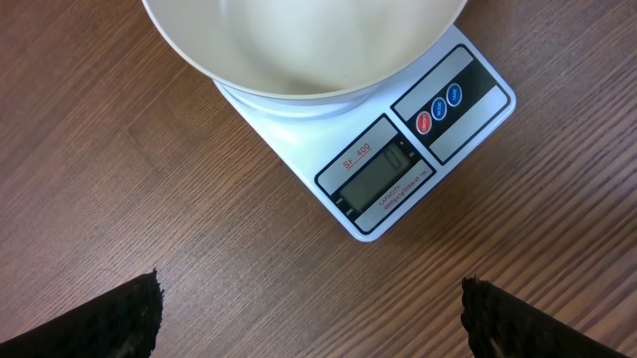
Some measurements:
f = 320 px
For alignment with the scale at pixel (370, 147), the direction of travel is right.
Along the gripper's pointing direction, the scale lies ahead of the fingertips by 14.1 cm.
